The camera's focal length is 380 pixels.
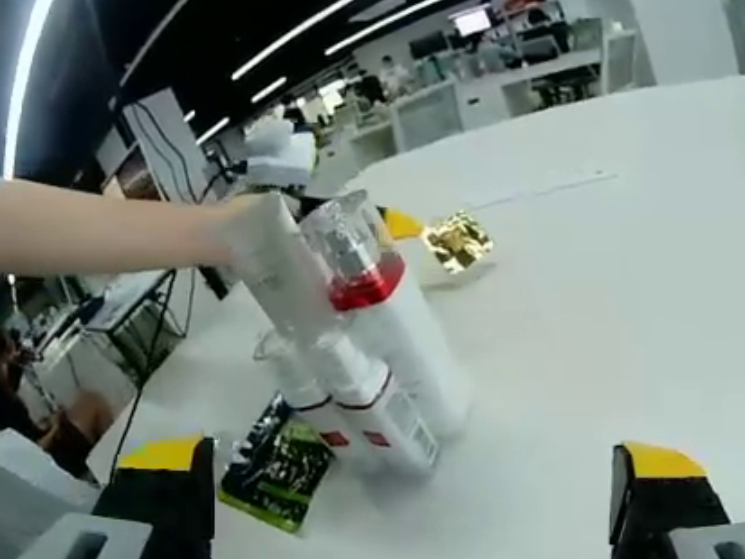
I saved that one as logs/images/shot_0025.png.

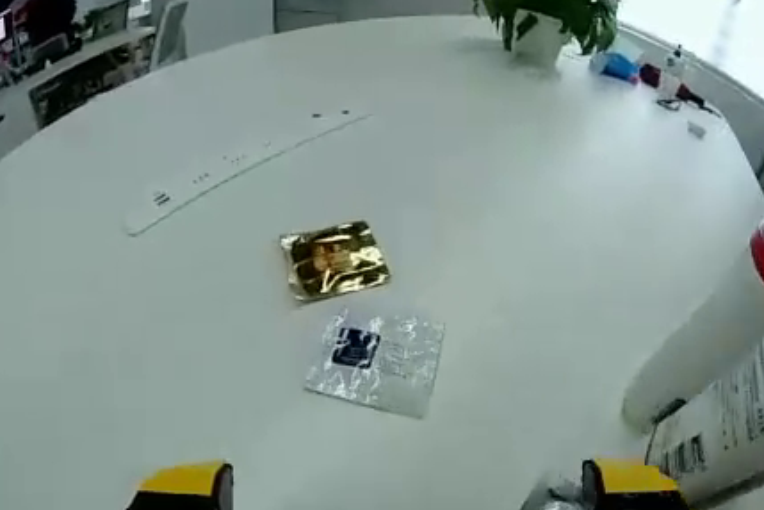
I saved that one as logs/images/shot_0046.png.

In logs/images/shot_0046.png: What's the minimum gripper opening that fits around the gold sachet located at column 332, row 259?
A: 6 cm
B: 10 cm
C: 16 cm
A
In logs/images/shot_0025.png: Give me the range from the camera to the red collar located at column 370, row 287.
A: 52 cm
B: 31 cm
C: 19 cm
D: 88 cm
C
